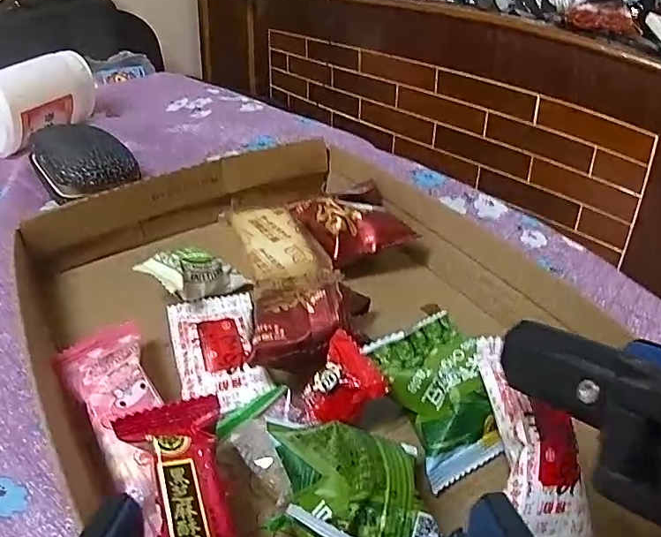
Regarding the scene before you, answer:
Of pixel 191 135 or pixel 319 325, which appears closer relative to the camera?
pixel 319 325

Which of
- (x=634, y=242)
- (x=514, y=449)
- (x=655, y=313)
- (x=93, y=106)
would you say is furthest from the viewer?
(x=634, y=242)

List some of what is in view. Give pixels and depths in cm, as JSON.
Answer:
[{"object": "black case", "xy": [86, 163], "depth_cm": 33.7}, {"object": "shallow cardboard tray", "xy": [170, 189], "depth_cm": 30.8}, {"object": "tipped white jar", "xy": [33, 102], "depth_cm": 43.6}, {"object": "green packet", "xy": [356, 502], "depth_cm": 12.3}]

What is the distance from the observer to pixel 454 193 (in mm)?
347

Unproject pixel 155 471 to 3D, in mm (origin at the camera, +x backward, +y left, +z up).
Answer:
(-145, 51, -58)

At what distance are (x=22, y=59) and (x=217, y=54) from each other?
0.602 metres

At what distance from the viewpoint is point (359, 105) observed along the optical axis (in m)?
1.125

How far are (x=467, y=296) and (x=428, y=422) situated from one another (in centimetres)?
11.2

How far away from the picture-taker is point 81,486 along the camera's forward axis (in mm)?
141

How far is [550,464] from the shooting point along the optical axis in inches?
6.09

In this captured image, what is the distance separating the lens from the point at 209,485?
0.474 ft

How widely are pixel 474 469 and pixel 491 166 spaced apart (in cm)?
83.3

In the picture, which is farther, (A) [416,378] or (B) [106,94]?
(B) [106,94]

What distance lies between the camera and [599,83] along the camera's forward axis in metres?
0.737

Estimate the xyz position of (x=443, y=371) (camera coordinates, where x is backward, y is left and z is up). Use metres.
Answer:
(-0.184, -0.040, -0.035)

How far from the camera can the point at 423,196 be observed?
0.975 ft

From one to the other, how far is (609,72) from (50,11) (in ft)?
4.551

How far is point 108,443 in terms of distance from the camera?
0.168 m
